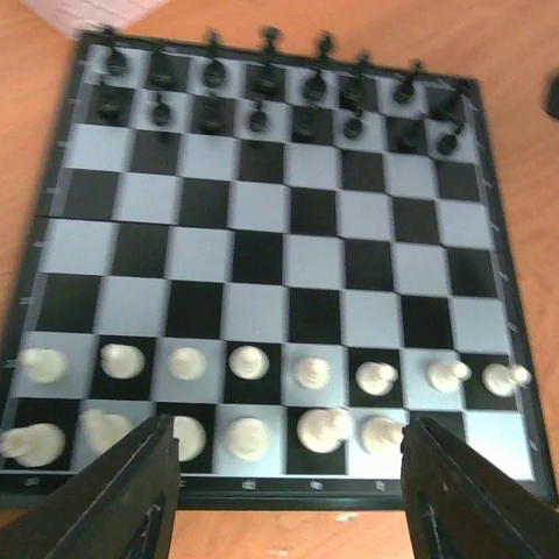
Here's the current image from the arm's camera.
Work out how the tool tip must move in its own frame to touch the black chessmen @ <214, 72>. 49 mm to the left, 71 mm up and 247 mm forward
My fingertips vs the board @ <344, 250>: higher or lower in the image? lower
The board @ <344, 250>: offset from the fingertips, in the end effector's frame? 30 mm to the right, 22 mm down and 173 mm forward
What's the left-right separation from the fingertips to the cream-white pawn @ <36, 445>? 108 mm to the left
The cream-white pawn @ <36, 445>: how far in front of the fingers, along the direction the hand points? 73 mm
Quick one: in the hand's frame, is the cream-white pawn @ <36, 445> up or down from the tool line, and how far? 73 mm down
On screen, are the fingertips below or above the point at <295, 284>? below
